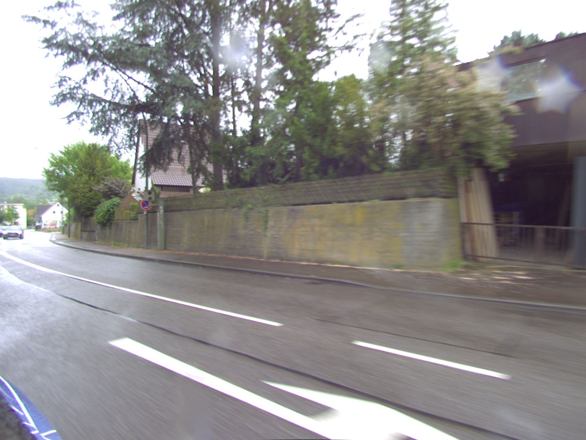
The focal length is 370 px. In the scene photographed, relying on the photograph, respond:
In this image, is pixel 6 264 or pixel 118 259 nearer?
pixel 6 264

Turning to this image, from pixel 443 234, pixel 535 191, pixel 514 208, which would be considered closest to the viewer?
pixel 443 234

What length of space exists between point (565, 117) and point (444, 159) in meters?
3.05

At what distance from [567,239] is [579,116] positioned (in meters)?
5.24

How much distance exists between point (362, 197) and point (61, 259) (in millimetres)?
13648

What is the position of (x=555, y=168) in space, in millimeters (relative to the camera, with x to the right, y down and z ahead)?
(11380, -2179, 15383)

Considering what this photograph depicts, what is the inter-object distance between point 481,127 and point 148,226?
59.7ft

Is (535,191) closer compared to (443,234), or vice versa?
(443,234)

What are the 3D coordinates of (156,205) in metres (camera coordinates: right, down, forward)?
(-7.09, -0.71, 19.31)

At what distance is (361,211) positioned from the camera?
445 inches

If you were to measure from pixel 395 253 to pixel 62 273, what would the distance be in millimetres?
10468

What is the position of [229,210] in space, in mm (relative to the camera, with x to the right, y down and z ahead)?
(-2695, -406, 15791)

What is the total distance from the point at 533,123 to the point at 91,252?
2238 cm

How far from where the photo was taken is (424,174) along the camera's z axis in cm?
1009

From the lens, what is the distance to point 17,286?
9273mm

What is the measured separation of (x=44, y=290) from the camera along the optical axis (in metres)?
8.75

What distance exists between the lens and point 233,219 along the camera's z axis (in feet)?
50.9

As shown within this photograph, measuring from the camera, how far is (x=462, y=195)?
35.8ft

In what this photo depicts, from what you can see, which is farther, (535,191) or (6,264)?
(535,191)

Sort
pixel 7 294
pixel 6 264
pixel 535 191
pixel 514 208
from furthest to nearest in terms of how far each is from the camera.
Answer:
pixel 535 191 → pixel 6 264 → pixel 514 208 → pixel 7 294

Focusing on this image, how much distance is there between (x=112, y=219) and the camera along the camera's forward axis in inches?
1023

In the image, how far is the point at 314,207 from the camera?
1258 cm

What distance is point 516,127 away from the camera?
9390mm
